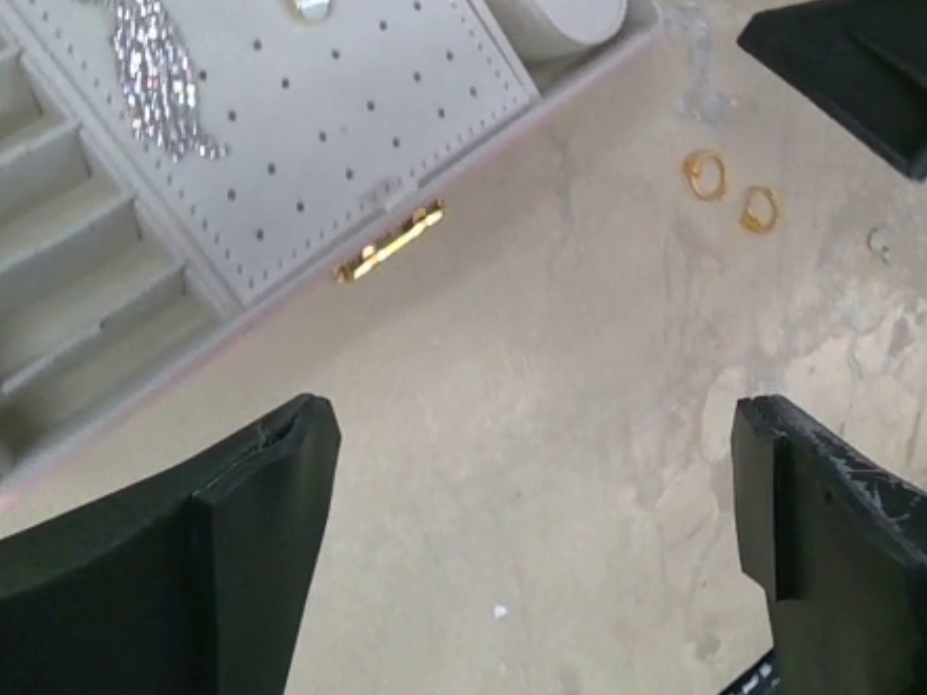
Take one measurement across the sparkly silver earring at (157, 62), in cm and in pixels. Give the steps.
Real span ~ 1.7 cm
Edge pixels: (120, 80), (187, 49)
Apparent span = sqrt((187 - 120)**2 + (80 - 49)**2) = 74 px
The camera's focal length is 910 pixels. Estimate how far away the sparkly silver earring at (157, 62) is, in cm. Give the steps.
Distance = focal length * real span / apparent span = 910 * 1.7 / 74 = 20.9 cm
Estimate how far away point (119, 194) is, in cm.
21.5
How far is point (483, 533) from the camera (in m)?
0.347
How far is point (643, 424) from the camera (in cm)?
38.6
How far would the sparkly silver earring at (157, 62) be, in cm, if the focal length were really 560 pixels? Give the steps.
Distance = focal length * real span / apparent span = 560 * 1.7 / 74 = 12.9 cm
